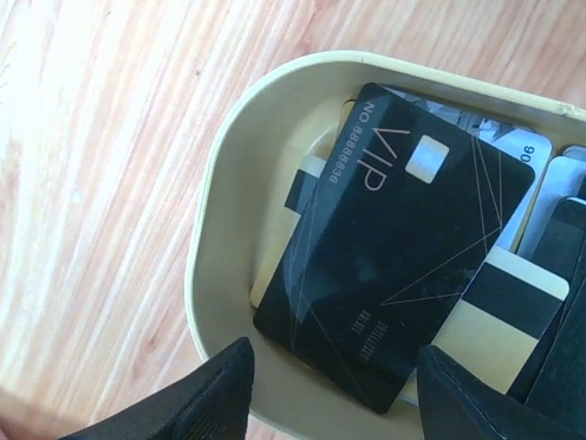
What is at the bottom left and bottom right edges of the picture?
Dark gripper fingers
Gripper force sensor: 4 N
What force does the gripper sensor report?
4 N
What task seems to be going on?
The gripper seems to be picking up or placing a card in the container.
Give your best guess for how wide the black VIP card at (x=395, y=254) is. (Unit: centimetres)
5.9 cm.
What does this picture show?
A gripper is held over a pale yellowish container of assorted cards on a light wood-grain surface.
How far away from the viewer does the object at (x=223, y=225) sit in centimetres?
15.7 cm.
